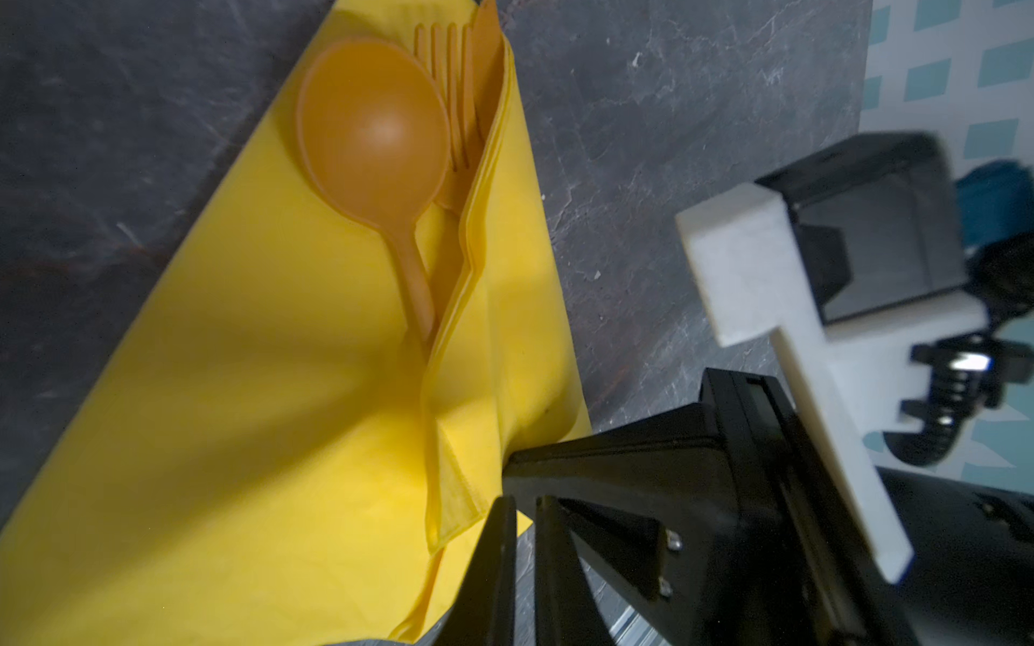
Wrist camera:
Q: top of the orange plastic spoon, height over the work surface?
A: 15 mm
